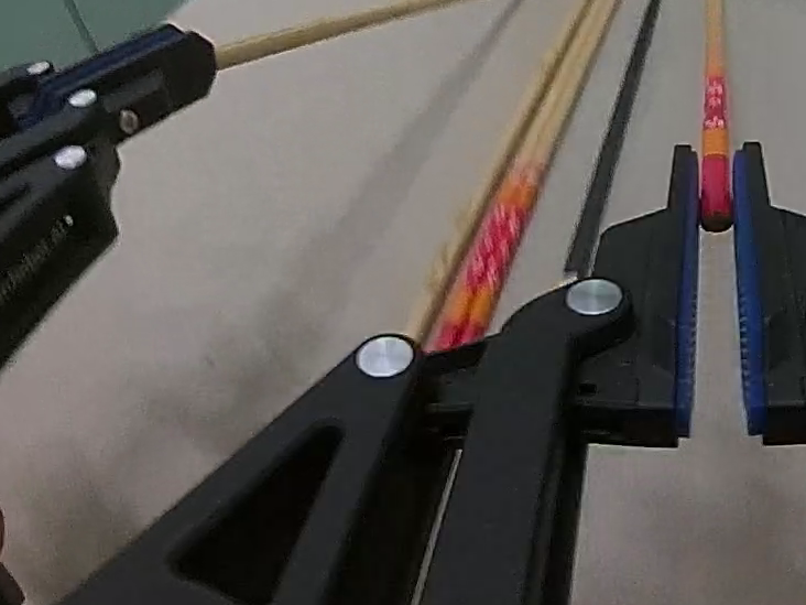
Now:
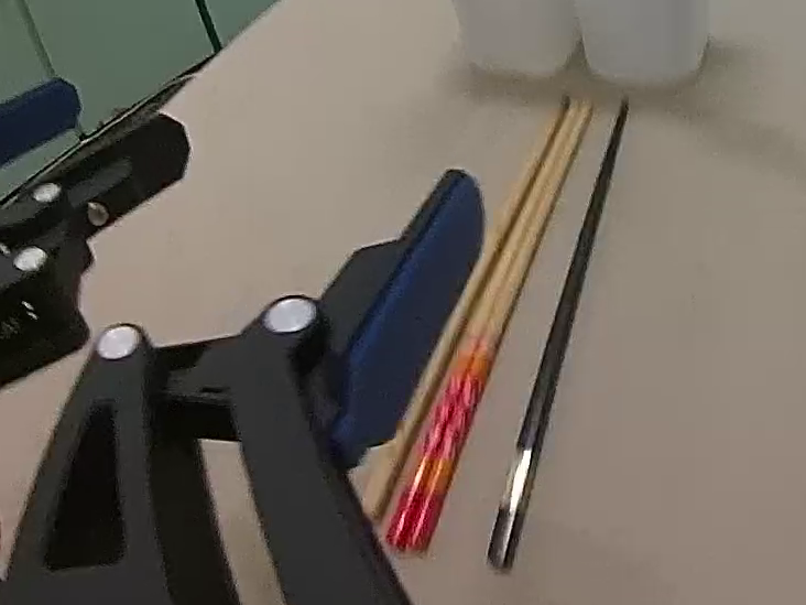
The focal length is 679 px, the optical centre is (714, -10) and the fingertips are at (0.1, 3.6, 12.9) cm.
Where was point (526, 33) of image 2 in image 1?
out of view
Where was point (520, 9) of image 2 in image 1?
out of view
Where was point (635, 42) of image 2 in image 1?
out of view
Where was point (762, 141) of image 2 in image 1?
out of view
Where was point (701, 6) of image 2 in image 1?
out of view
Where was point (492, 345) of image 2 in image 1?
[538, 177]
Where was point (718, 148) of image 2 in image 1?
[757, 1]
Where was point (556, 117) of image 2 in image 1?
out of view
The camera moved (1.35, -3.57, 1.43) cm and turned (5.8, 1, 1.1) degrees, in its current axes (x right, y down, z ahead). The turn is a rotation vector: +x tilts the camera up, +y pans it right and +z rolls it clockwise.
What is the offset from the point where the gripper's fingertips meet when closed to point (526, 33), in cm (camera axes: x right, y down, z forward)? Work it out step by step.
Match in image 1: out of view, so can't triangulate
Depth by eye ≈ 36.5 cm
Right of the camera ≈ -10.4 cm
Down from the camera ≈ 2.4 cm
From the fingertips = (right, down, depth) - fingertips = (-10.4, 2.4, 36.5) - (0.1, 3.6, 12.9) = (-10.5, -1.2, 23.6) cm
Is that point where the fingertips would close? no
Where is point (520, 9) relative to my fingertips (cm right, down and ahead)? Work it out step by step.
Match in image 1: out of view, so can't triangulate
Depth by eye ≈ 35.6 cm
Right of the camera ≈ -10.5 cm
Down from the camera ≈ 1.0 cm
From the fingertips = (right, down, depth) - fingertips = (-10.5, 1.0, 35.6) - (0.1, 3.6, 12.9) = (-10.6, -2.6, 22.7) cm
Is that point where the fingertips would close? no
